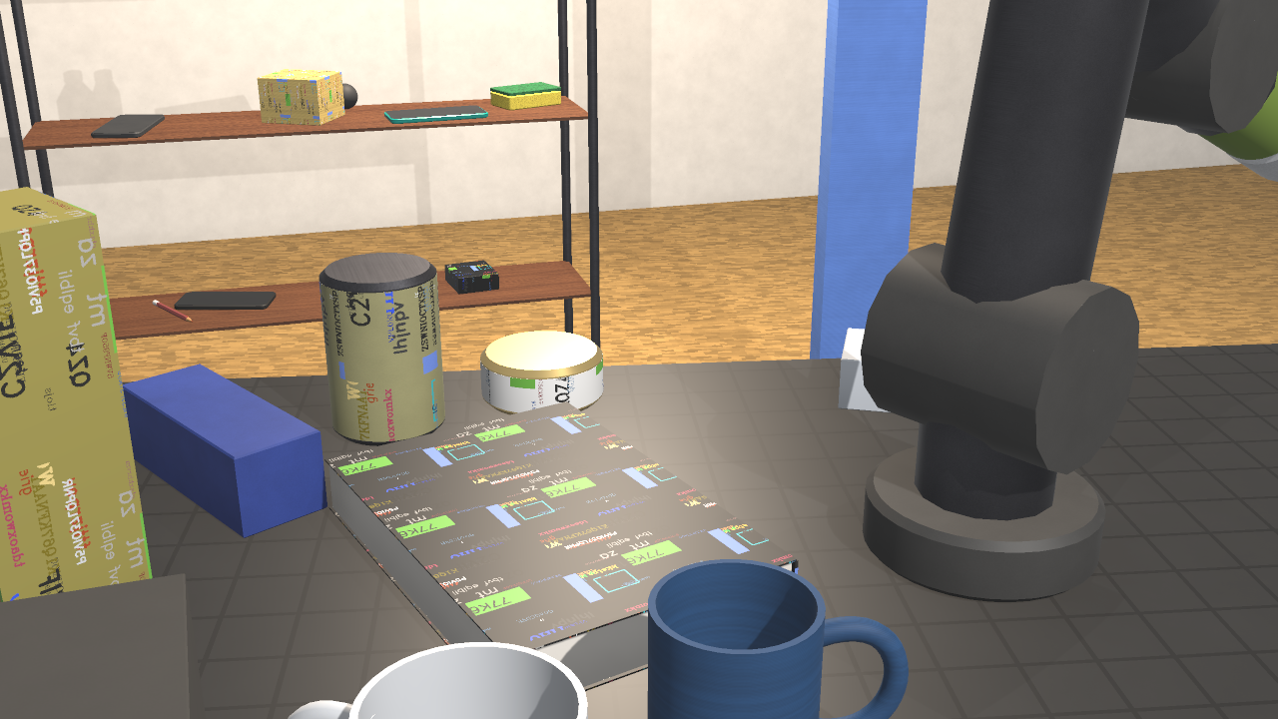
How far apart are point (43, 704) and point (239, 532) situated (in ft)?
1.01

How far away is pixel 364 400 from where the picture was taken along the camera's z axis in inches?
32.46

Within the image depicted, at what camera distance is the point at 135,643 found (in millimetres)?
455

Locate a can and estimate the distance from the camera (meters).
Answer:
[382, 347], 0.811 meters

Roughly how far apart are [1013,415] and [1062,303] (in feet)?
0.19

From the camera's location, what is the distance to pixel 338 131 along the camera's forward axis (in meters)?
2.03

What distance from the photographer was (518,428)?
788 mm

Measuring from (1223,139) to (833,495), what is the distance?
13.80 inches

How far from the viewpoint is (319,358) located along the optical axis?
282.6cm

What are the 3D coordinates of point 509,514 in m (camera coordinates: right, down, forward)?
(-0.068, 0.082, 0.685)

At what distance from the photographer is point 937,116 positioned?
419.0cm

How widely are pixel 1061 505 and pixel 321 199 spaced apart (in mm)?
3290

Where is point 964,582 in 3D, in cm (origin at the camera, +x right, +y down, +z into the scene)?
(16.5, 11.3, 66.1)

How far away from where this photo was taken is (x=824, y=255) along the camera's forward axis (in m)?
2.01

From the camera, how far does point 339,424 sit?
2.764 feet

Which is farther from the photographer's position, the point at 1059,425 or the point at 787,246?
the point at 787,246

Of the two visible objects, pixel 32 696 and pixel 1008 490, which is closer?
pixel 32 696
